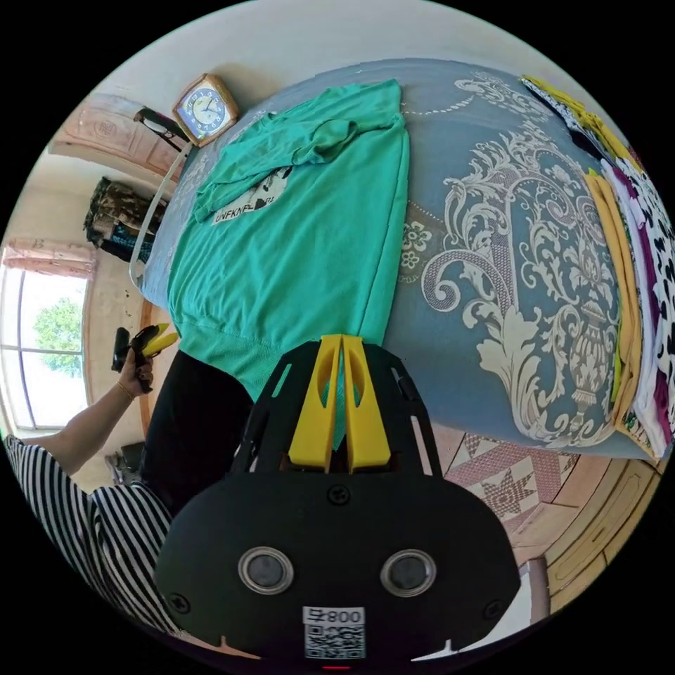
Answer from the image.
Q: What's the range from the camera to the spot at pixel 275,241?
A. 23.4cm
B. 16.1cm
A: A. 23.4cm
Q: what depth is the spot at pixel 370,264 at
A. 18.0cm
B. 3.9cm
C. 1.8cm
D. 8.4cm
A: A. 18.0cm
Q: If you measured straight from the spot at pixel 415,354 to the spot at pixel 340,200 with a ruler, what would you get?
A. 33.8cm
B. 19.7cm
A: B. 19.7cm
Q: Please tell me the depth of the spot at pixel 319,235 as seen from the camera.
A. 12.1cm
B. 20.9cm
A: B. 20.9cm
